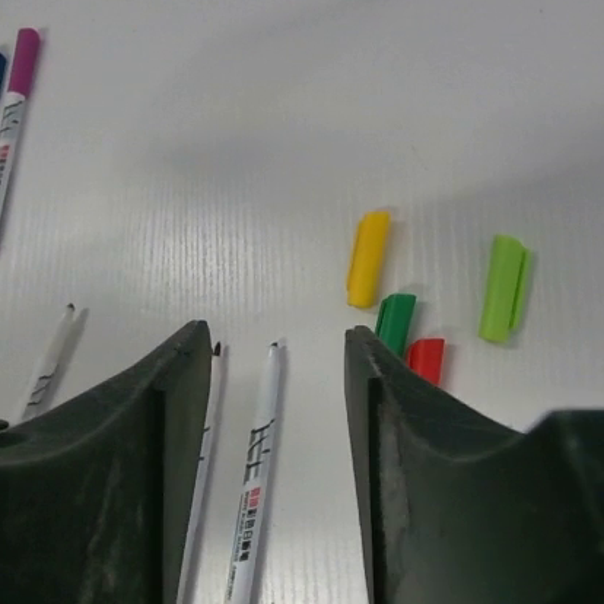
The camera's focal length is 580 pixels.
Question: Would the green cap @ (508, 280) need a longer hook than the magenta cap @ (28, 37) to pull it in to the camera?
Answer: No

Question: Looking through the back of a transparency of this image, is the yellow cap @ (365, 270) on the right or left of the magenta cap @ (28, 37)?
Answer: Left

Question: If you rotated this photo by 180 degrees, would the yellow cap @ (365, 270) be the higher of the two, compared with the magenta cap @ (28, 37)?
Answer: Yes

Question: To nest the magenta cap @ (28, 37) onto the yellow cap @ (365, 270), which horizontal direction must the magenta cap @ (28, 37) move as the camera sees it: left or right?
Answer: Right

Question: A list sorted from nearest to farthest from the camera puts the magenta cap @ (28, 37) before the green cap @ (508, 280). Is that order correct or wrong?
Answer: Wrong

